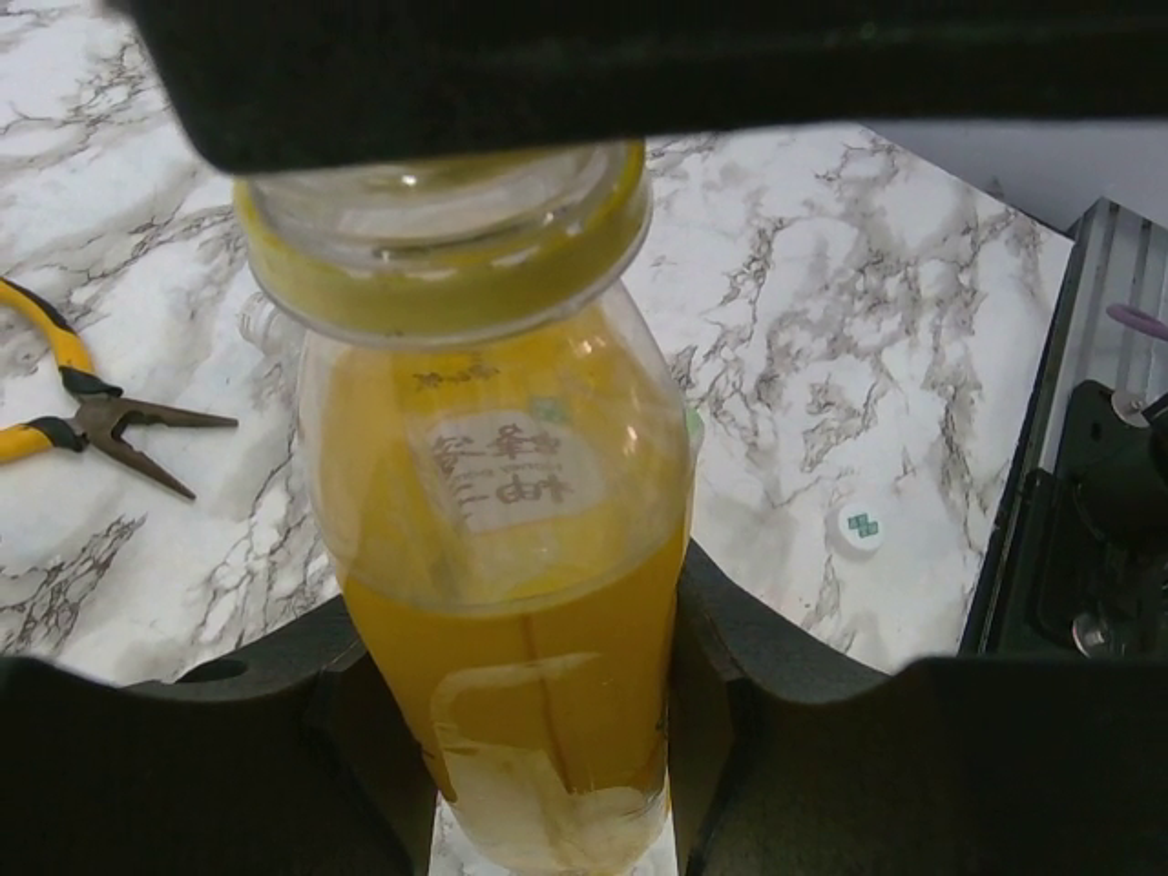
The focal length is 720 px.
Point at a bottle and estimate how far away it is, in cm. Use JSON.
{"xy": [497, 442], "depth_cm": 7.2}
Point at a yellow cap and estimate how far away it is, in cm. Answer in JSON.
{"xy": [468, 283], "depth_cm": 5.8}
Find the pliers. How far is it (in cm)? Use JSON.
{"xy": [103, 415], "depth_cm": 33.6}
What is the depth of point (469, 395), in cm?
7.0
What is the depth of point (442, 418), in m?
0.071
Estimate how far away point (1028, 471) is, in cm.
44.8
